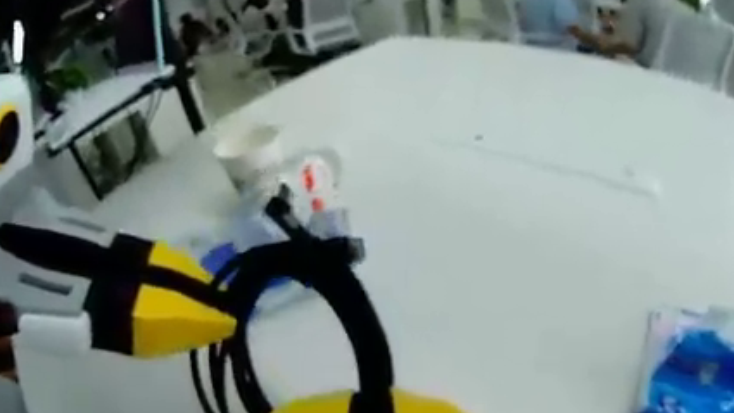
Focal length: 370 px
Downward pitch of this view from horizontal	36 deg
